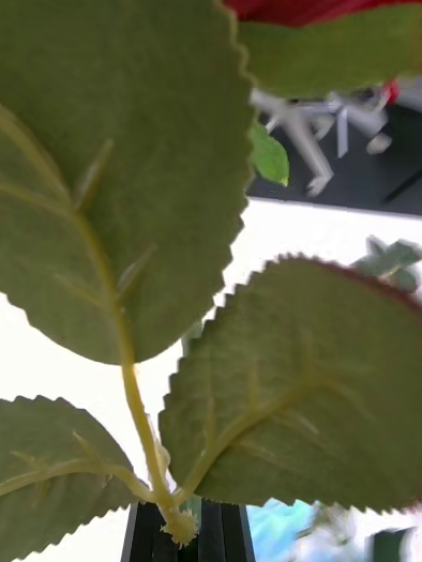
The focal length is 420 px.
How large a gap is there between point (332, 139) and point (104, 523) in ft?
7.08

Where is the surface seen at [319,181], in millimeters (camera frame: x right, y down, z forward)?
(466, -429, 1845)

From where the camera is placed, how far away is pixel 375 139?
2314mm

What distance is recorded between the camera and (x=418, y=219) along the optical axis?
644mm

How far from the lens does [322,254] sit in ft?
1.67

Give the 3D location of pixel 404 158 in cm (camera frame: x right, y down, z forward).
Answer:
(105.8, -67.0, 236.4)

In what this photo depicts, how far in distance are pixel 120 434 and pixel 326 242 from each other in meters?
0.34

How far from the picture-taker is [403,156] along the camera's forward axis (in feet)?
7.78

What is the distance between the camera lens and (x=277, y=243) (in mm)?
478

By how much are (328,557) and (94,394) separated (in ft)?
0.75

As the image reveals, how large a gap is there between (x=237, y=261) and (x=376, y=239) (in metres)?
0.24

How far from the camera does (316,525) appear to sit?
33.9 cm

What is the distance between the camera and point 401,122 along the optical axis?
100.56 inches

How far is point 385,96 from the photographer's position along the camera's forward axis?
1.43 meters

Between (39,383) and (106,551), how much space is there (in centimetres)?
12.1

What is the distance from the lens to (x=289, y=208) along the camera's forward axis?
1.698 ft

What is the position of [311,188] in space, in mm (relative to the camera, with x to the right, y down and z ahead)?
(427, -394, 1834)
